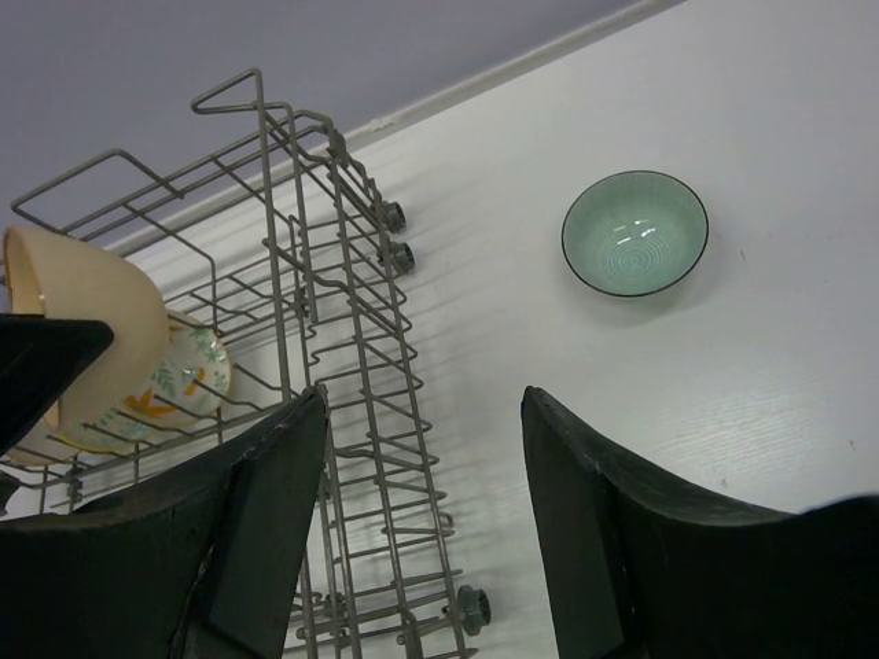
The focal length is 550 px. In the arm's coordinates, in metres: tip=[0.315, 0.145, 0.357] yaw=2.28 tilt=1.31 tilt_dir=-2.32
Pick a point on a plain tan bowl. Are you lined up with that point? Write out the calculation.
Plain tan bowl: pixel (59, 275)
Going straight down, the gripper lands at: (590, 510)
Offset right in the image ≈ -0.201 m
Offset up in the image ≈ 0.090 m
Image right, in the arm's axes = (cos(yaw), sin(yaw)) = (cos(2.28), sin(2.28)) = (-0.651, 0.759)
Image up, in the arm's axes = (-sin(yaw), cos(yaw)) = (-0.759, -0.651)
Move = offset right × image right + offset up × image up = -0.201 × (-0.651, 0.759) + 0.090 × (-0.759, -0.651) = (0.063, -0.211) m
Goal = tip + move = (0.315, 0.145) + (0.063, -0.211) = (0.378, -0.066) m
Distance to move = √(0.063² + (-0.211)²) = 0.220 m
Lined up (within 0.02 m)? 0.220 ≥ 0.02, so no
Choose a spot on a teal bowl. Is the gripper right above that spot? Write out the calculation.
Teal bowl: pixel (636, 229)
Going straight down, the gripper lands at: (590, 510)
Offset right in the image ≈ 0.069 m
Offset up in the image ≈ 0.229 m
Image right, in the arm's axes = (cos(yaw), sin(yaw)) = (cos(2.28), sin(2.28)) = (-0.651, 0.759)
Image up, in the arm's axes = (-sin(yaw), cos(yaw)) = (-0.759, -0.651)
Move = offset right × image right + offset up × image up = 0.069 × (-0.651, 0.759) + 0.229 × (-0.759, -0.651) = (-0.219, -0.097) m
Goal = tip + move = (0.315, 0.145) + (-0.219, -0.097) = (0.096, 0.048) m
Distance to move = √((-0.219)² + (-0.097)²) = 0.240 m
Lined up (within 0.02 m)? 0.240 ≥ 0.02, so no
